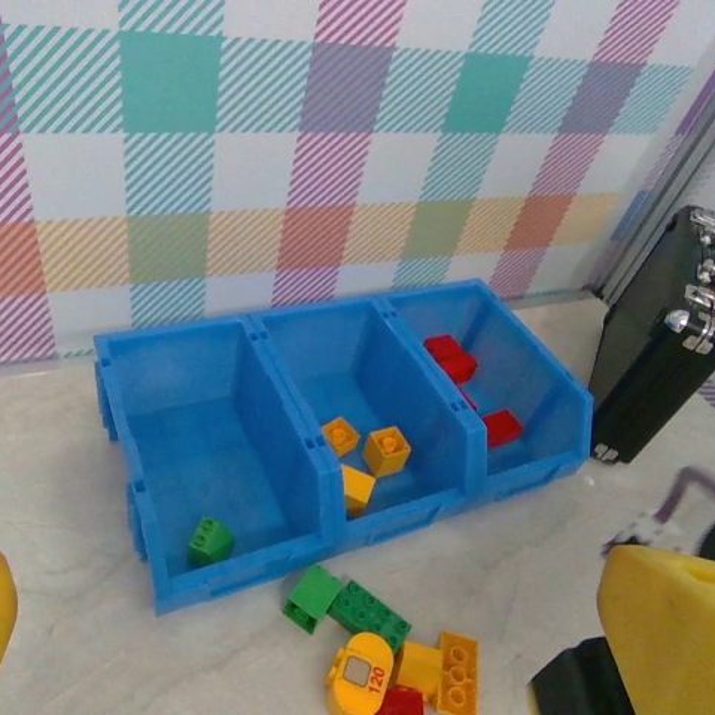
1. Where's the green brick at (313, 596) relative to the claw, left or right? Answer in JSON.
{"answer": "right"}
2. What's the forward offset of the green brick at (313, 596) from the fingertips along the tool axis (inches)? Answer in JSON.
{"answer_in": 11.0}
